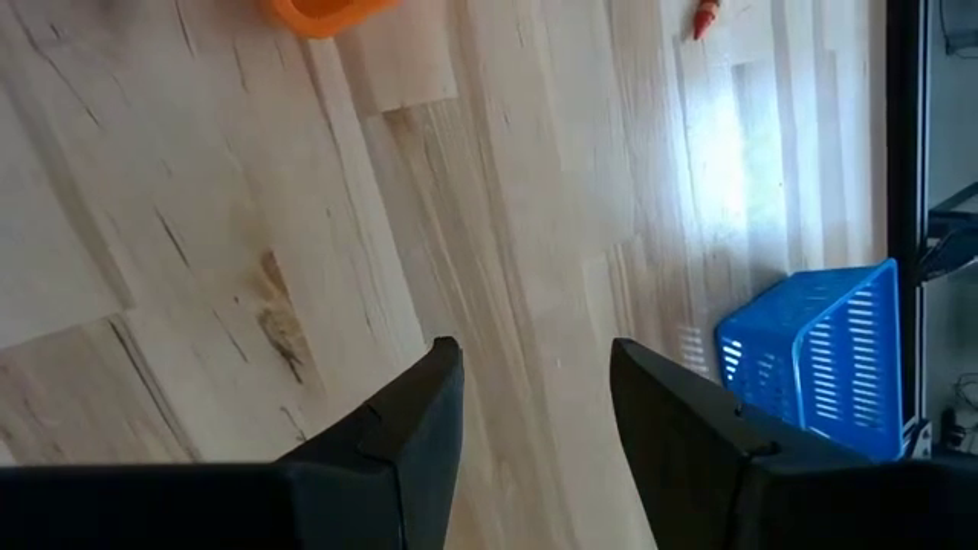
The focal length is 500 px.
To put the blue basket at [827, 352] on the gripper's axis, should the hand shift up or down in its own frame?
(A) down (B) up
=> A
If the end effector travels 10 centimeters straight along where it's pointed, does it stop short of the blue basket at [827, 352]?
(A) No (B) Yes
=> B
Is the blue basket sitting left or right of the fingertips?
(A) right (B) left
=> A
